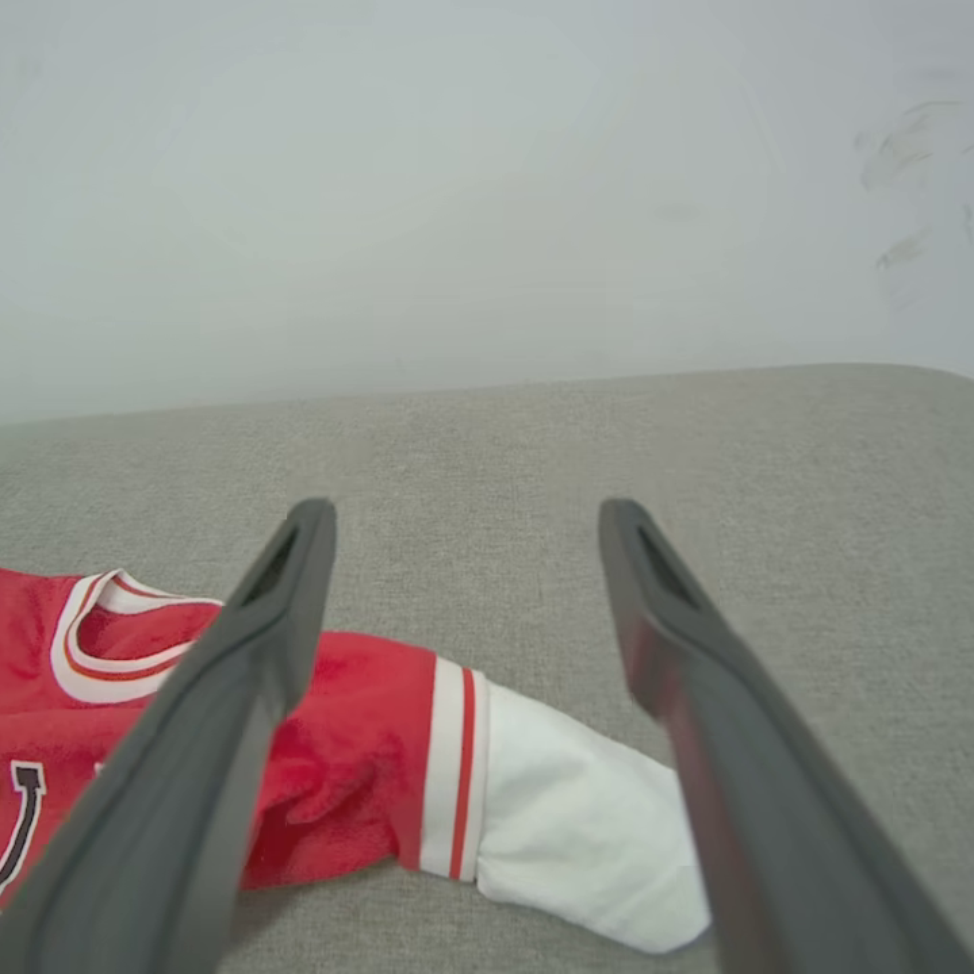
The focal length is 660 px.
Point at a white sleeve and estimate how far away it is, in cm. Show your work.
Position in the image: (583, 843)
Edge pixels: (561, 916), (620, 744)
Size in pixels = √((620 − 561)² + (916 − 744)²) = 182 px
Physical size ≈ 5.3 cm
Depth = focal length × physical size / size in pixels = 660 × 5.3 / 182 = 19.2 cm
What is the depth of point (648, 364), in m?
0.669
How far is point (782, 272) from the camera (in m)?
0.608
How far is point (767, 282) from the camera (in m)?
0.613
